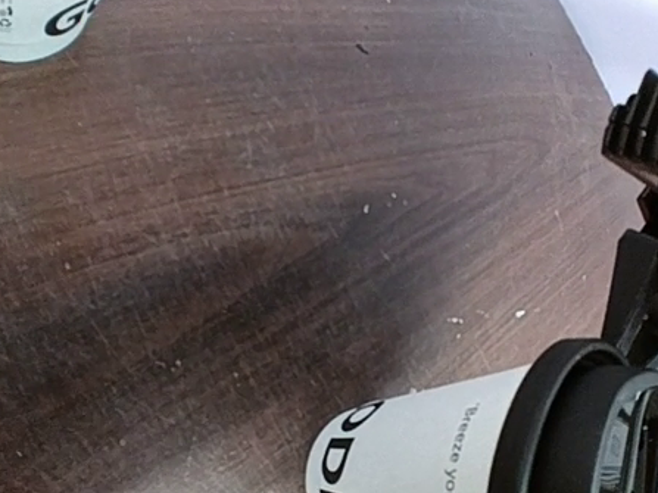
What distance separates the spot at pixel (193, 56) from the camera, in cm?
21.0 centimeters
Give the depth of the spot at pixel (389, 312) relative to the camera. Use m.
0.231 meters
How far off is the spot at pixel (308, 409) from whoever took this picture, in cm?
19.3 centimeters
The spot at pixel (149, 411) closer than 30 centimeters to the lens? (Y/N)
Y
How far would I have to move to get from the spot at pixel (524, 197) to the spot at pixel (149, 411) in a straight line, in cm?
27.6 centimeters
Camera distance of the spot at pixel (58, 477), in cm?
13.5 centimeters
